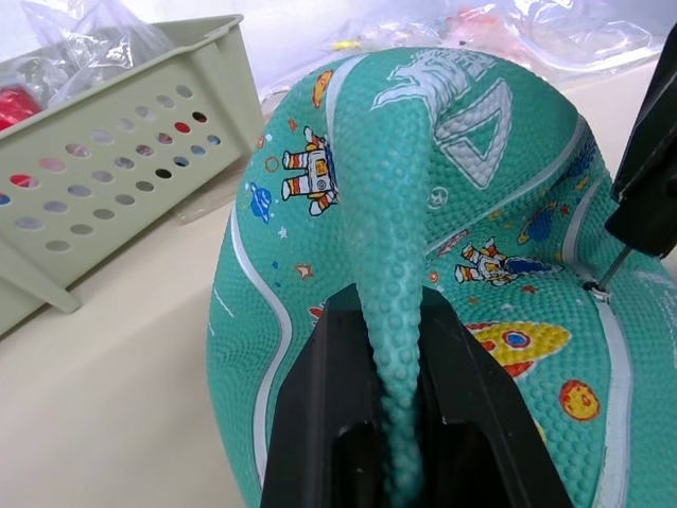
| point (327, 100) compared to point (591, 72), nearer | point (327, 100) |
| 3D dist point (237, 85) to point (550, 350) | 316 mm |
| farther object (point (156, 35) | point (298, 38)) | point (298, 38) |
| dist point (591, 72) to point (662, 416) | 452 mm |
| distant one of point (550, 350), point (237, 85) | point (237, 85) |
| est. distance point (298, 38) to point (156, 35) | 350 mm |
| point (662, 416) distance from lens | 96 mm |
